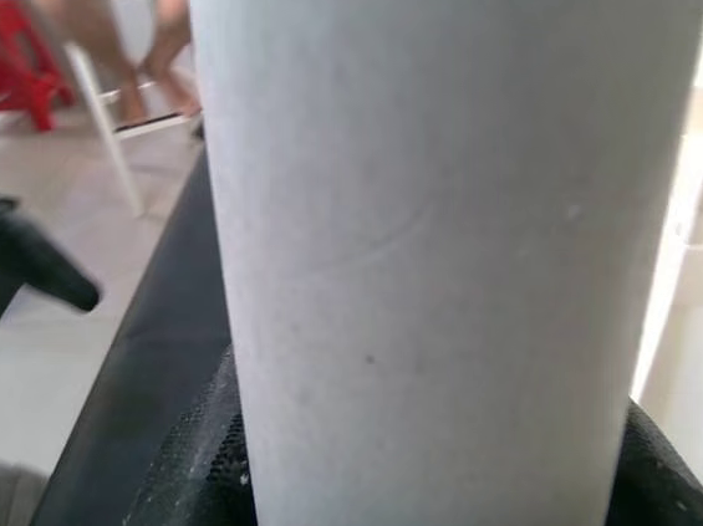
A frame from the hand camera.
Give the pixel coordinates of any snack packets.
I can't find the snack packets in this picture.
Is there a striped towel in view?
nope
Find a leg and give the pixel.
(449, 279)
